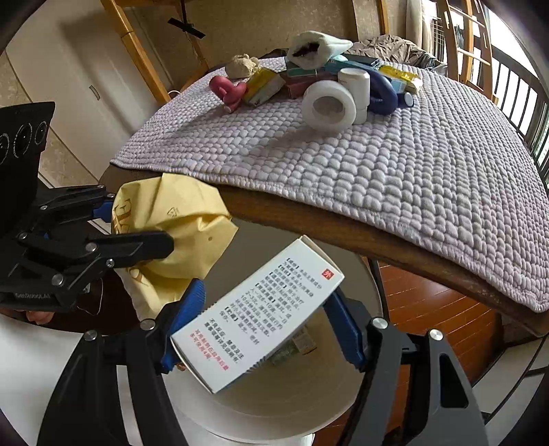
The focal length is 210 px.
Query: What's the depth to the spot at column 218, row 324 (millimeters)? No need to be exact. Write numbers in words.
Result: Sixty-nine millimetres
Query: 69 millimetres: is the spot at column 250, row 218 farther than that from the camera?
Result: Yes
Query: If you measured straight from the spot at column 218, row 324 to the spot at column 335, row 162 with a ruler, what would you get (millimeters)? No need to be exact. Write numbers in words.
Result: One hundred forty-two millimetres
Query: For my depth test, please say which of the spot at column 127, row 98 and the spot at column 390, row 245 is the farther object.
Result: The spot at column 127, row 98
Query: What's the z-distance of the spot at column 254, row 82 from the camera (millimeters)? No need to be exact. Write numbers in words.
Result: Two hundred twenty-eight millimetres
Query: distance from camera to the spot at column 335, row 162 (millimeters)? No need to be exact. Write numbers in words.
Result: One hundred fifty-five millimetres
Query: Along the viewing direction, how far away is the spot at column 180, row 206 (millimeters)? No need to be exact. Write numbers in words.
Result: One hundred fifteen millimetres
